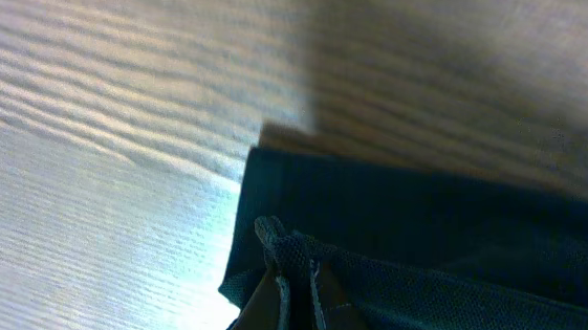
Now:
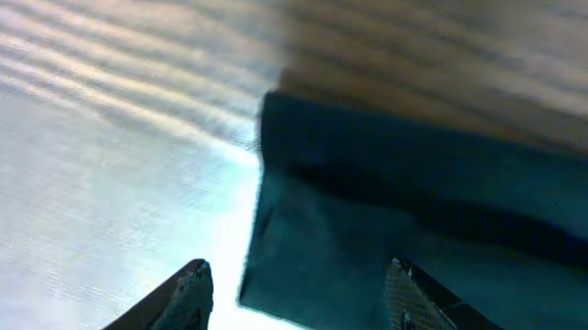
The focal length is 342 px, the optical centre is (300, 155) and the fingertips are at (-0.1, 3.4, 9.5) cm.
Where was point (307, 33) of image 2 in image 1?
[281, 101]
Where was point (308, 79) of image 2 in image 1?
[283, 131]
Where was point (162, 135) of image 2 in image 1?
[174, 172]
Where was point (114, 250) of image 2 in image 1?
[130, 264]
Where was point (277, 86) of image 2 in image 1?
[260, 137]
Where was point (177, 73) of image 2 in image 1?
[188, 128]
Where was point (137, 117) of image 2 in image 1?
[155, 159]
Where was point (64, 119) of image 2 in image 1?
[98, 161]
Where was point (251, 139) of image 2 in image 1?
[240, 175]
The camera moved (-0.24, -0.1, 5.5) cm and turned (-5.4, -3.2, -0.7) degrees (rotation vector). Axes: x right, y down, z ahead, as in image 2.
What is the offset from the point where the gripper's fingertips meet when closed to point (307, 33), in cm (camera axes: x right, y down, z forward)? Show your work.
Match in image 1: (281, 101)
Lens distortion: small
With the camera's turn undone = (281, 101) rotated by (5.4, 3.2, 0.7) degrees = (301, 67)
Parallax in y = 67 − 33 = 34 px
Pixels from centre = 67 − 155 = -88 px
Depth = (focal length × move down − pixels from centre × move ahead) / parallax = (342 × (-0.1) − (-88) × 5.5) / 34 = (-34.2 − (-484)) / 34 = 449.8 / 34 = 13.2 cm
Right of the camera = (x − centre x) × depth / focal length = (307 − 300) × 13.2 / 342 = 0.3 cm
Down from the camera = (y − centre y) × depth / focal length = (33 − 155) × 13.2 / 342 = -4.7 cm
From the fingertips = (right, down, depth) − fingertips = (0.3, -4.7, 13.2) − (-0.1, 3.4, 9.5) = (0.4, -8.1, 3.7) cm
If I closed now, would that point be between the fingertips? no
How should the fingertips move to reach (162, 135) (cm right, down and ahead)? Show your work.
Match in image 1: (174, 172)
Lens distortion: small
With the camera's turn undone = (174, 172) rotated by (5.4, 3.2, 0.7) degrees = (195, 138)
Parallax in x = 195 − 162 = 33 px
Pixels from centre = 195 − 300 = -105 px
Depth = (focal length × move right − pixels from centre × move ahead) / parallax = (342 × (-0.24) − (-105) × 5.5) / 33 = (-82.08 − (-577.5)) / 33 = 495.42 / 33 = 15.0 cm
Right of the camera = (x − centre x) × depth / focal length = (162 − 300) × 15.0 / 342 = -6.1 cm
Down from the camera = (y − centre y) × depth / focal length = (135 − 155) × 15.0 / 342 = -0.9 cm
From the fingertips = (right, down, depth) − fingertips = (-6.1, -0.9, 15.0) − (-0.1, 3.4, 9.5) = (-6.0, -4.3, 5.5) cm
If I closed now, would that point be between the fingertips? no
